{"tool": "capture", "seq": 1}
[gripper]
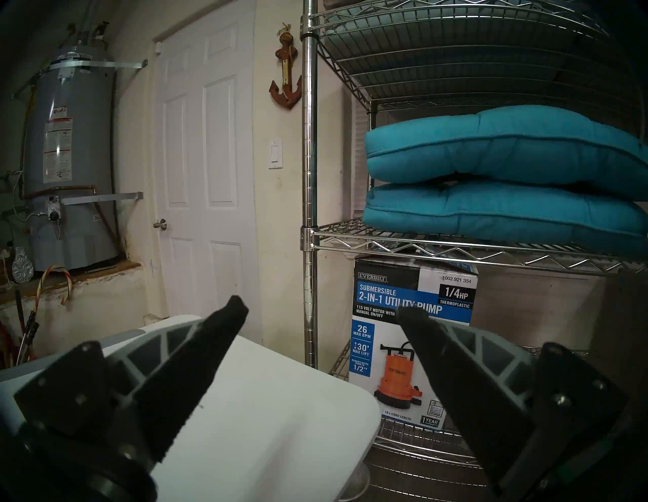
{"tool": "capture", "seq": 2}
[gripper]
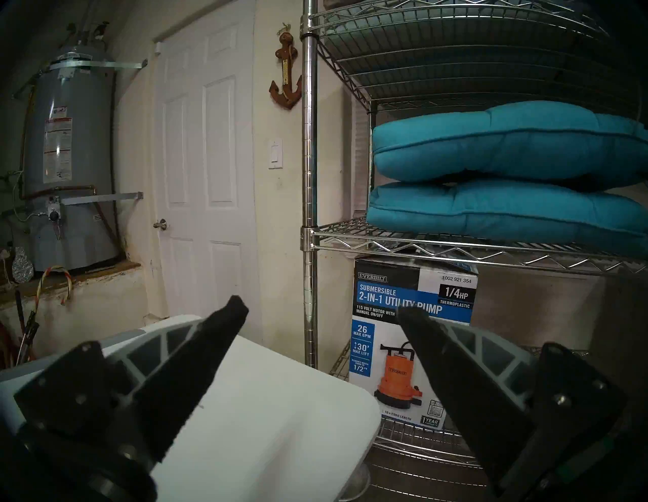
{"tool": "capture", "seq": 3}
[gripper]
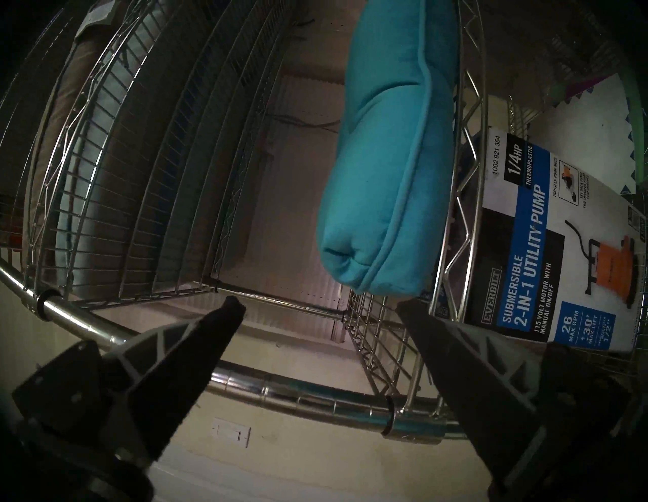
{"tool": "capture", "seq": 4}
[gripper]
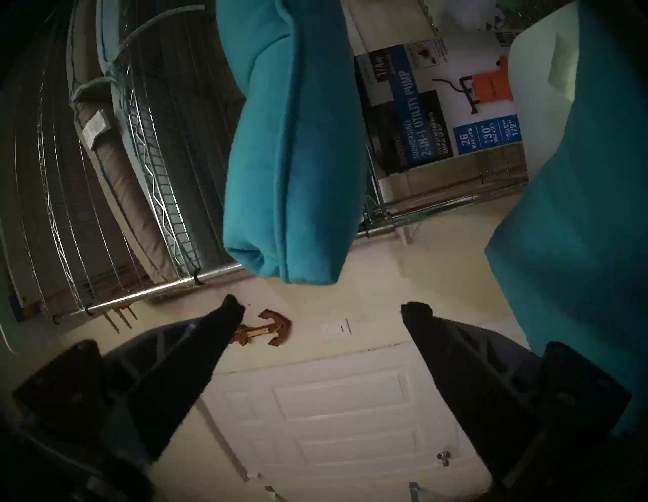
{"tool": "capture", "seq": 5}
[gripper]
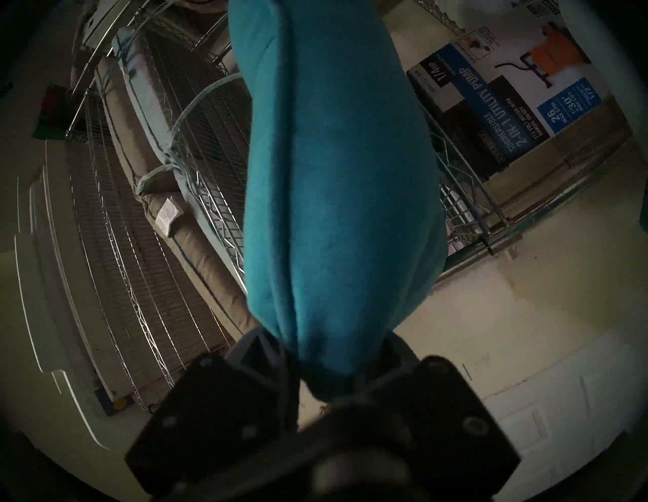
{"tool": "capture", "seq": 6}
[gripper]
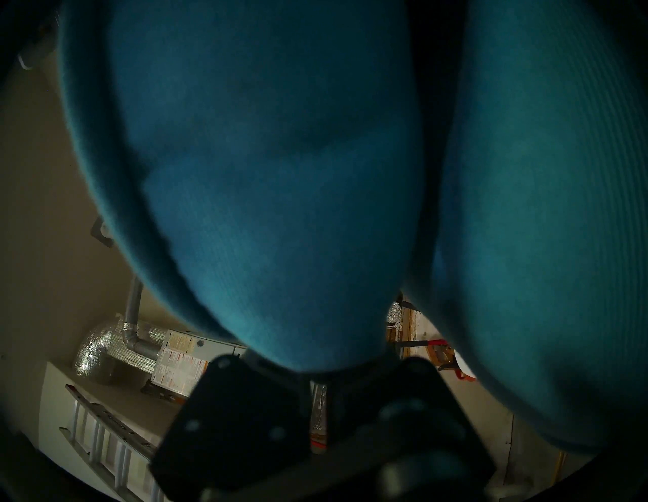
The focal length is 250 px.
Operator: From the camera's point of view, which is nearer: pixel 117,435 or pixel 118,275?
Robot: Pixel 117,435
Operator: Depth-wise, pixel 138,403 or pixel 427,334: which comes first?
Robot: Pixel 427,334
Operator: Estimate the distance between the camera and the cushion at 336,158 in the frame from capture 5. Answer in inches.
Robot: Approximately 3.2 inches
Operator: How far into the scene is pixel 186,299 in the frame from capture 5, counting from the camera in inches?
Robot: Approximately 29.2 inches
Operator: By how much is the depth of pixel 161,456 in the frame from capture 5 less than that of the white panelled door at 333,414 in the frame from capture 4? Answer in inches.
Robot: 41.4 inches
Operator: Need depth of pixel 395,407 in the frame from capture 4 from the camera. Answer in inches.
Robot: Approximately 41.0 inches
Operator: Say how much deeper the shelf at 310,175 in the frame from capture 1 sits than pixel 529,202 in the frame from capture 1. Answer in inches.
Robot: Approximately 5.6 inches
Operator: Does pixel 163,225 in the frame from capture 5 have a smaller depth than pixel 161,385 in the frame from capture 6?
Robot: Yep
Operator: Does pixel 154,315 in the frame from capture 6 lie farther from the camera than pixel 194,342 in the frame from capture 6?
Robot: Yep
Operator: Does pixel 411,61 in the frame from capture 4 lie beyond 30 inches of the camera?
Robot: Nope
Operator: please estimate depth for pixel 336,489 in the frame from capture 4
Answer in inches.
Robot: Approximately 46.2 inches
